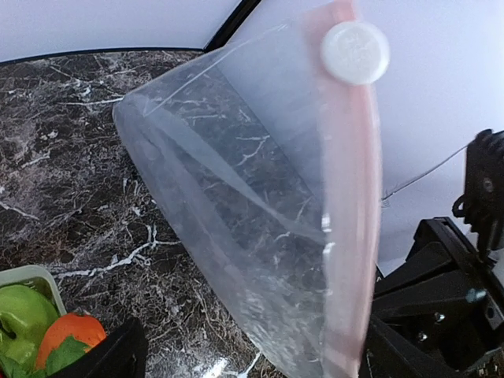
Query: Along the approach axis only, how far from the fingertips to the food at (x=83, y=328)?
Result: 2.2 cm
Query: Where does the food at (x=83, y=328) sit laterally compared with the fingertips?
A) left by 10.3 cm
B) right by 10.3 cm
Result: A) left by 10.3 cm
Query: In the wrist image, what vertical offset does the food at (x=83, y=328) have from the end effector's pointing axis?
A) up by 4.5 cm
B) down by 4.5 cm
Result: B) down by 4.5 cm
